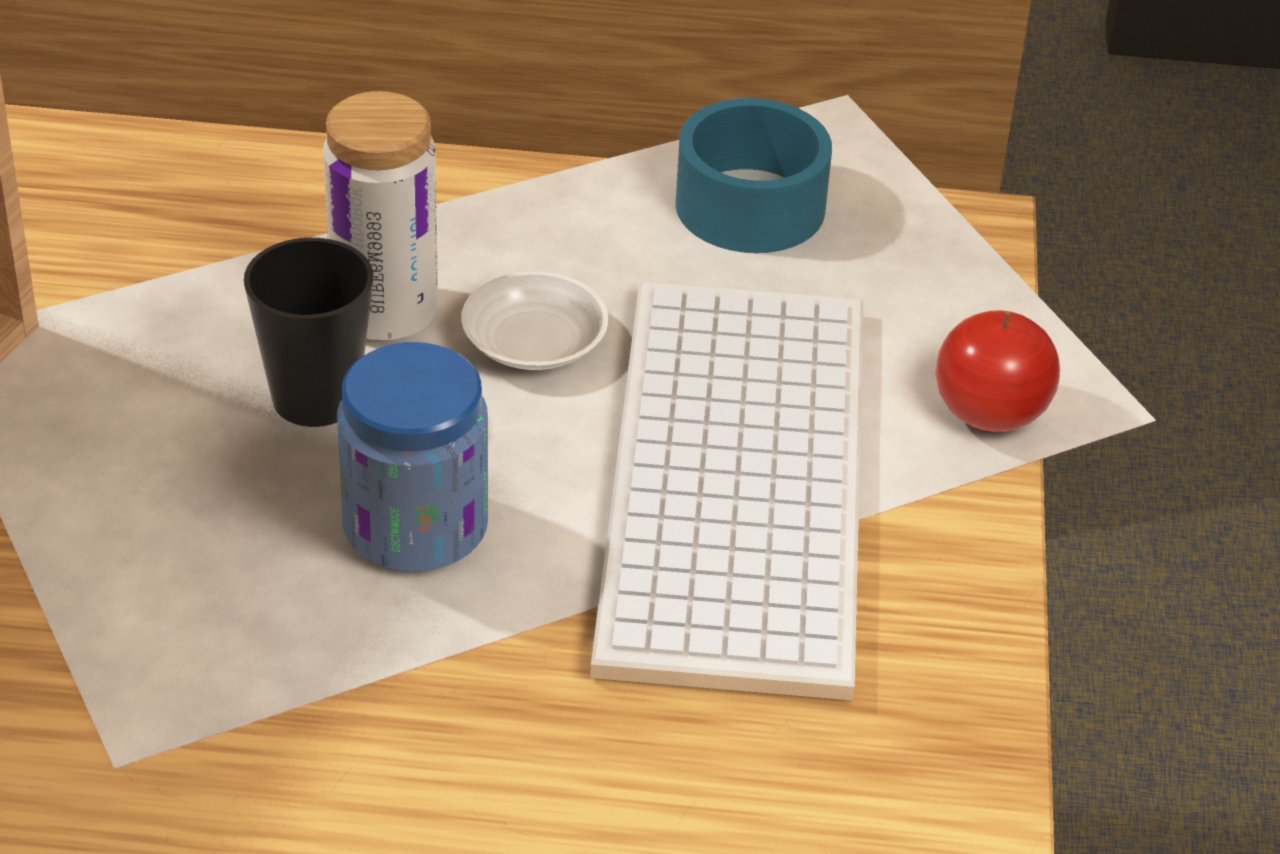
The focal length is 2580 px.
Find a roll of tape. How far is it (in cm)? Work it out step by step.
Position in the image: (760, 148)
Edges: (677, 171), (828, 180)
Size in the image = √((828 − 677)² + (180 − 171)²) = 151 px
Real size ≈ 8.9 cm
Distance = focal length × real size / size in the image = 2580 × 8.9 / 151 = 152.1 cm
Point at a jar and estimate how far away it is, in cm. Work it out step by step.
Position in the image: (386, 204)
Edges: (327, 216), (436, 215)
Size in the image = √((436 − 327)² + (216 − 215)²) = 109 px
Real size ≈ 5.9 cm
Distance = focal length × real size / size in the image = 2580 × 5.9 / 109 = 139.7 cm
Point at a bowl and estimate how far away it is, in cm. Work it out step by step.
Position in the image: (534, 319)
Edges: (461, 320), (607, 320)
Size in the image = 607 − 461 = 146 px
Real size ≈ 8.3 cm
Distance = focal length × real size / size in the image = 2580 × 8.3 / 146 = 146.7 cm
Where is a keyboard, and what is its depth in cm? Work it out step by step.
Position in the image: (736, 495)
Edges: (614, 479), (858, 500)
Size in the image = √((858 − 614)² + (500 − 479)²) = 245 px
Real size ≈ 12.9 cm
Distance = focal length × real size / size in the image = 2580 × 12.9 / 245 = 135.8 cm
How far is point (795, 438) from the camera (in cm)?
139.2
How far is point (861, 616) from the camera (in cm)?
132.0
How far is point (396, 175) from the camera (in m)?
1.384
